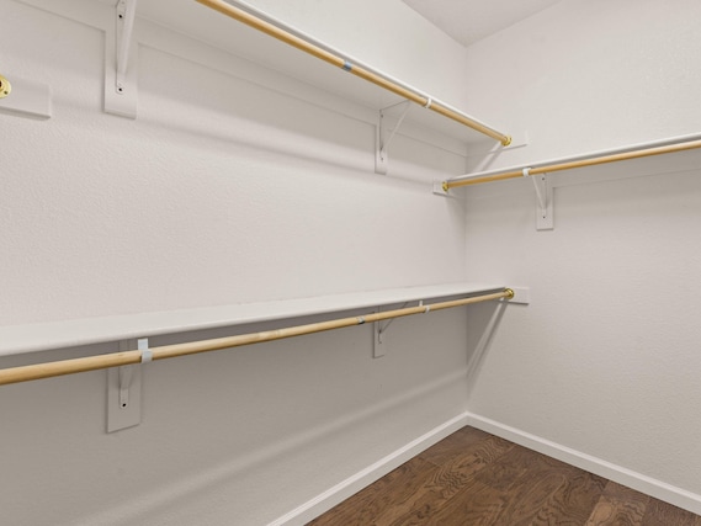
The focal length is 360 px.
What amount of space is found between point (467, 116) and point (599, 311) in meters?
1.03

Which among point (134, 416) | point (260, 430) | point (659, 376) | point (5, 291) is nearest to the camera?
point (5, 291)

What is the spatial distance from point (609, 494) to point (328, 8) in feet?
7.29

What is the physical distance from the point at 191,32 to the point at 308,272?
0.80 m

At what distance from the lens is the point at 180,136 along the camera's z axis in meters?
1.01

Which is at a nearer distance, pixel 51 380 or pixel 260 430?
pixel 51 380

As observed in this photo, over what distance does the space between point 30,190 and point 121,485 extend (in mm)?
760

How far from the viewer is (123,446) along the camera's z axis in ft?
2.97

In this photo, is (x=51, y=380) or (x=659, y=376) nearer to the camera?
(x=51, y=380)

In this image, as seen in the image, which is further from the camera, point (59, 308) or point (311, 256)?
point (311, 256)

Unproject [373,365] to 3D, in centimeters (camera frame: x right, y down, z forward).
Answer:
(10, 43, 154)

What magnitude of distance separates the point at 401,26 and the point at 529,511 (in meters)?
2.09

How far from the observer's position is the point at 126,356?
2.28 feet

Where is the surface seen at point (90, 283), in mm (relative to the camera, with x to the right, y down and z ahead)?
(-641, 52, 860)

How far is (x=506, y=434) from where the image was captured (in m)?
1.90

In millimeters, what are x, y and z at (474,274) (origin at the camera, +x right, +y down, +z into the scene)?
(690, 62, 2044)

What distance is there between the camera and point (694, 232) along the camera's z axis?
1429mm

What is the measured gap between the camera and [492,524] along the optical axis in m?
1.30

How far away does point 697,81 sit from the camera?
55.9 inches

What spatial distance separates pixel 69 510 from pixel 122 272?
0.57m

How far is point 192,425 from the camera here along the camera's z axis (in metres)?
1.02

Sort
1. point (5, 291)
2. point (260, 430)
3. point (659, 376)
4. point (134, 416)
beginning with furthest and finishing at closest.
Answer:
point (659, 376), point (260, 430), point (134, 416), point (5, 291)

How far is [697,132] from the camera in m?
1.37
